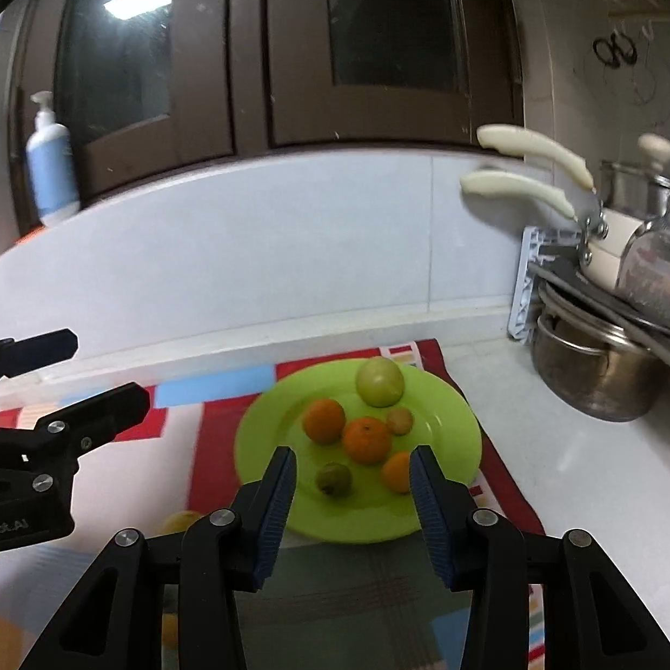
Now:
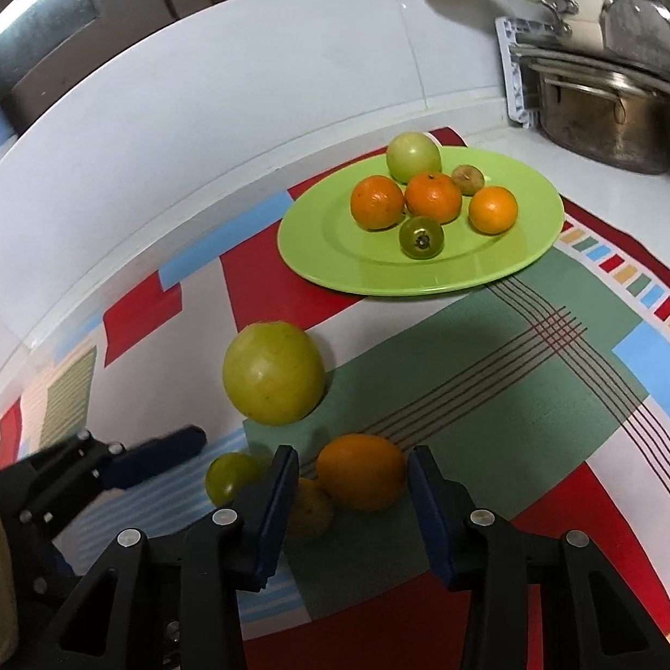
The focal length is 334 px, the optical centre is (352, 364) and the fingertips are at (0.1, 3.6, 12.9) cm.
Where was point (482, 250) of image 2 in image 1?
[376, 507]
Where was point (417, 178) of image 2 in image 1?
[356, 422]
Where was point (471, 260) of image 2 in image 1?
[362, 515]
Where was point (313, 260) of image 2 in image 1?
[252, 458]
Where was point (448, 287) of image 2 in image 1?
[327, 538]
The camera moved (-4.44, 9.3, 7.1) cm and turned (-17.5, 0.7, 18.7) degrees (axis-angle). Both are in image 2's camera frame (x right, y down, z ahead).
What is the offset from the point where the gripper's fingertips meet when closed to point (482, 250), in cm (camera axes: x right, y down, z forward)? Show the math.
Same point in image 1: (376, 507)
Lens distortion: too large to triangulate
Estimated depth: about 18.8 cm
Right of the camera: about 8.1 cm
Down from the camera: about -7.1 cm
From the fingertips = (right, down, depth) - fingertips = (8.1, -7.1, 18.8) - (0.1, 3.6, 12.9) = (8.0, -10.7, 5.9) cm
Between the fingers? no
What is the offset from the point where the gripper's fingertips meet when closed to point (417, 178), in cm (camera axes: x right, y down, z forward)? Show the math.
Same point in image 1: (356, 422)
Lens distortion: too large to triangulate
Estimated depth: about 20.6 cm
Right of the camera: about 4.5 cm
Down from the camera: about -13.1 cm
From the fingertips = (right, down, depth) - fingertips = (4.5, -13.1, 20.6) - (0.1, 3.6, 12.9) = (4.4, -16.7, 7.7) cm
Between the fingers? no
